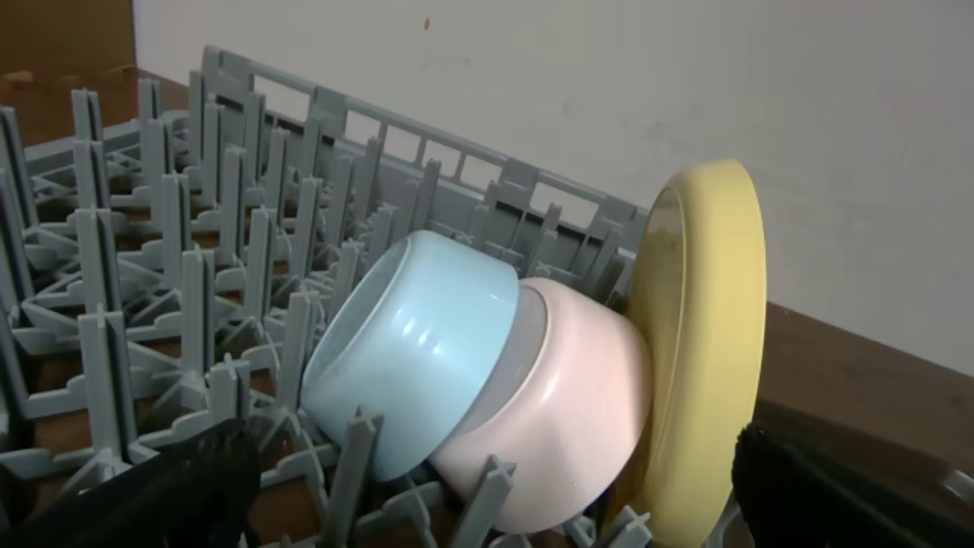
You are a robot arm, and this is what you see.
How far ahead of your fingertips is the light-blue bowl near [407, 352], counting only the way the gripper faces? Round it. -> About 9 centimeters.
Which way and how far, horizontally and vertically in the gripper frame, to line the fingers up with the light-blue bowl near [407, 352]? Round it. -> Left by 3 centimeters, down by 4 centimeters.
